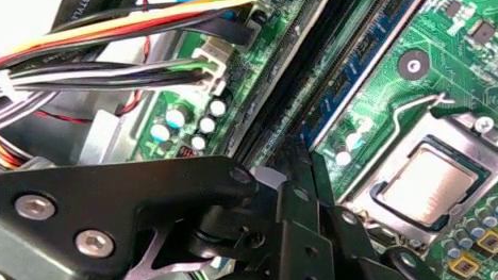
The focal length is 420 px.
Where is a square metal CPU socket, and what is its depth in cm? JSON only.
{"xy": [418, 192], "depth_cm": 18.4}
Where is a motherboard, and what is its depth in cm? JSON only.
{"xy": [451, 101], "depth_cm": 16.4}
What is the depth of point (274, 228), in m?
0.11
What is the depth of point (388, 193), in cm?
18.6
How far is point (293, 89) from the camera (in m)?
0.17
